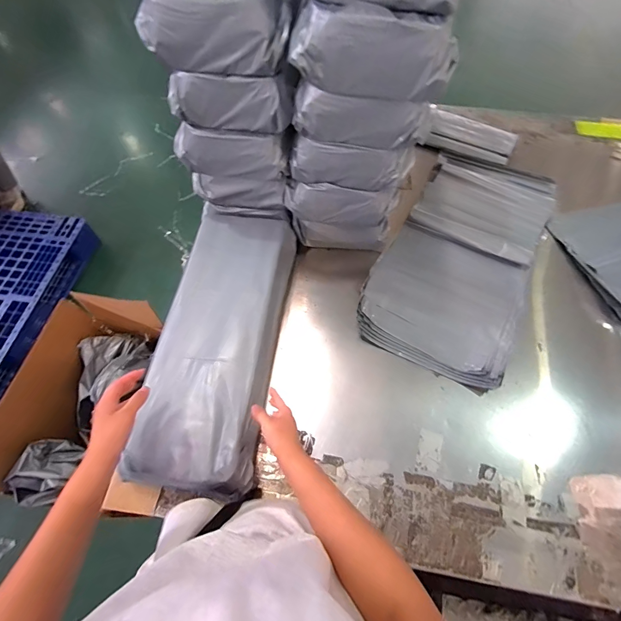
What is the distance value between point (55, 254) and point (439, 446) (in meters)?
1.933

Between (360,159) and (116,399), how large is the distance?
0.618 metres

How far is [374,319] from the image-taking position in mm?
850

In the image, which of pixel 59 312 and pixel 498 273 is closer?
pixel 59 312

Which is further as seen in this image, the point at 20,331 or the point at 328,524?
the point at 20,331

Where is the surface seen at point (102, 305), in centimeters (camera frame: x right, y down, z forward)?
(-49.2, -1.1, 84.2)

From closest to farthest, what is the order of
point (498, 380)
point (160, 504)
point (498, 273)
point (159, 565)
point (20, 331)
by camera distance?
point (159, 565) → point (160, 504) → point (498, 380) → point (498, 273) → point (20, 331)

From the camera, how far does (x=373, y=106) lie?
0.613m

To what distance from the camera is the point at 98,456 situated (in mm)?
472

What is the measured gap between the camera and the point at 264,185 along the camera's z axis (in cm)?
84.6

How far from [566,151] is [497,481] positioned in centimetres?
106.2

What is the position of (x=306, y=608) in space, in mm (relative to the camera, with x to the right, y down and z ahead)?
(-3, 227, 271)

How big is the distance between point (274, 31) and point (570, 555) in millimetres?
1039

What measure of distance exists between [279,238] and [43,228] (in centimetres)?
169.6

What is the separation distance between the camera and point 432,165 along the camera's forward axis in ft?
3.720

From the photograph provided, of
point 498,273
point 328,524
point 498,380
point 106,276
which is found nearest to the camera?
point 328,524

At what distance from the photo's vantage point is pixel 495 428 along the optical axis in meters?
0.764

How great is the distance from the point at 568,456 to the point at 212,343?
764 mm

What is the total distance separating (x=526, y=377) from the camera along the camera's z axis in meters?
0.814

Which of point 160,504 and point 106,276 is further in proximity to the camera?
point 106,276

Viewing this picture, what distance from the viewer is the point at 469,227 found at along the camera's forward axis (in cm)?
97.4

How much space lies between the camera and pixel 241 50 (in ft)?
1.944

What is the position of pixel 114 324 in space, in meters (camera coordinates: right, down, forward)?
(-0.482, 0.035, 0.877)
